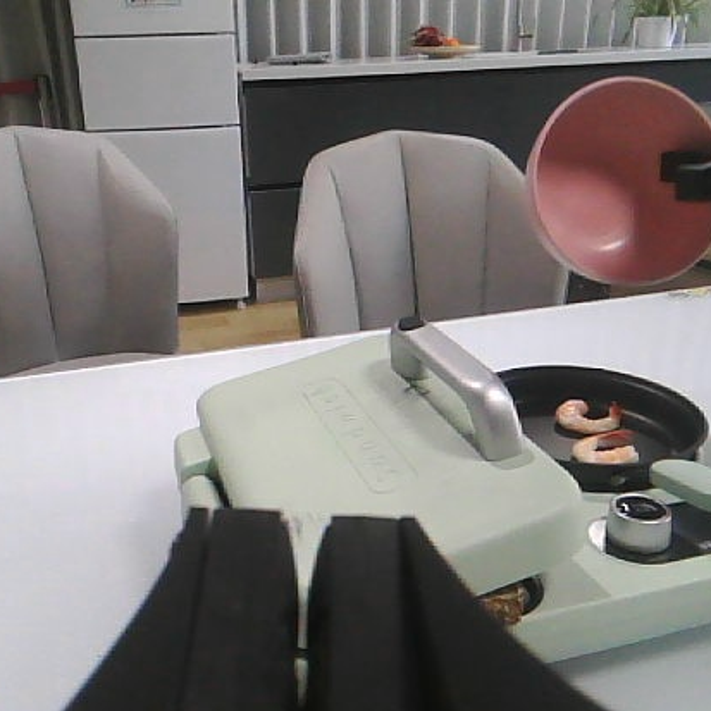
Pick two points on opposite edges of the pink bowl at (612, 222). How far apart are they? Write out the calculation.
Actual size ≈ 13.0 cm
Edges: (625, 78), (625, 283)
Size in pixels = 283 - 78 = 205 px
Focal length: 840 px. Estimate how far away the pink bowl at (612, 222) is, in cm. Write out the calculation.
Distance from the camera = focal length × actual size / size in pixels = 840 × 13.0 / 205 = 53.3 cm
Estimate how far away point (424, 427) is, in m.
0.485
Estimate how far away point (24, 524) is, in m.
0.624
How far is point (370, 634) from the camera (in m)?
0.088
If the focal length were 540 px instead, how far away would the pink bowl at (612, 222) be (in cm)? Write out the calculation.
Distance from the camera = focal length × actual size / size in pixels = 540 × 13.0 / 205 = 34.2 cm
